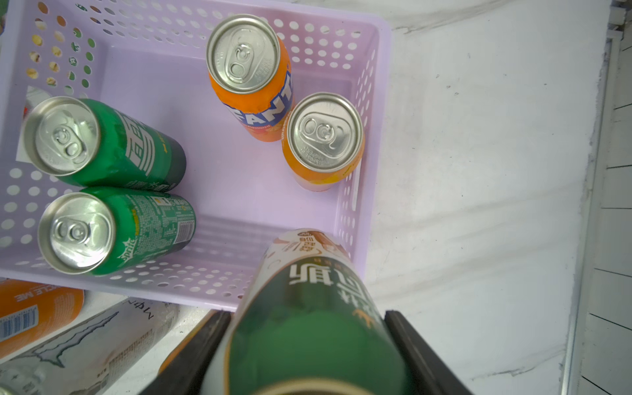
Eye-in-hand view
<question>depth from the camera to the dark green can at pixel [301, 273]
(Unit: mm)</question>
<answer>Roughly 86 mm</answer>
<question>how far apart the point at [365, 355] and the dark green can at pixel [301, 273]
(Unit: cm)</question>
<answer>Roughly 3.4 cm</answer>
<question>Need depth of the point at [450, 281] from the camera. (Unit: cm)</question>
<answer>Roughly 26.9 cm</answer>
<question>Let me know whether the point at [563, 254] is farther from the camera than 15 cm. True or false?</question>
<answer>True</answer>
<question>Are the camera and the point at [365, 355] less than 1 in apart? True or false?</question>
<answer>False</answer>
